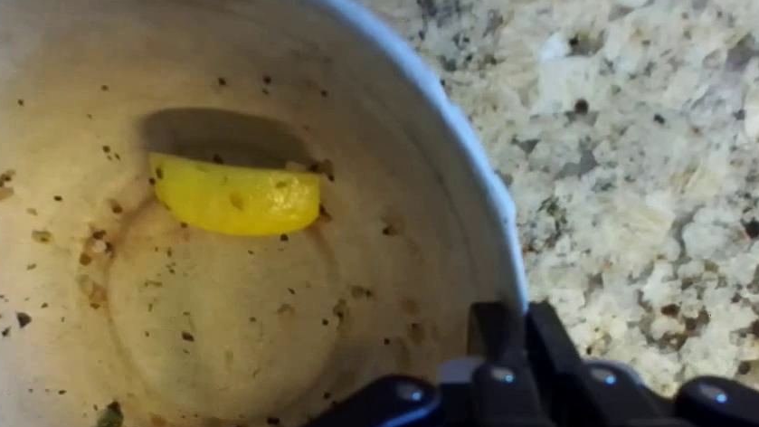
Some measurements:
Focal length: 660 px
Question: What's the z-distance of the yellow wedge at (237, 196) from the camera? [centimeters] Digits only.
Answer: 20.0

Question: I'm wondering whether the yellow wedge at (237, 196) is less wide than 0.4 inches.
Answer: no

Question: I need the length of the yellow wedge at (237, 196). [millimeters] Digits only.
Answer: 52

